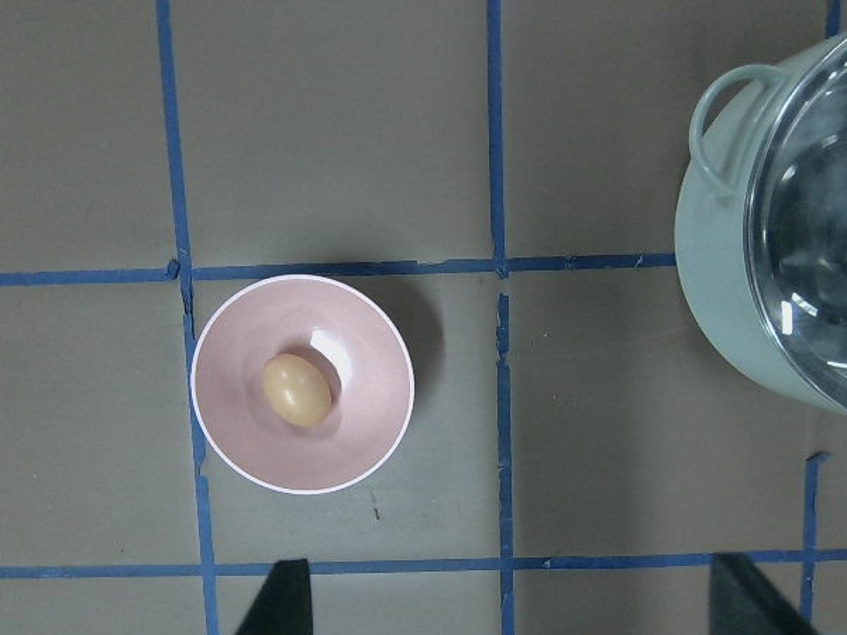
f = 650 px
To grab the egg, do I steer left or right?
Left
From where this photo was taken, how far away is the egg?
Approximately 47.6cm
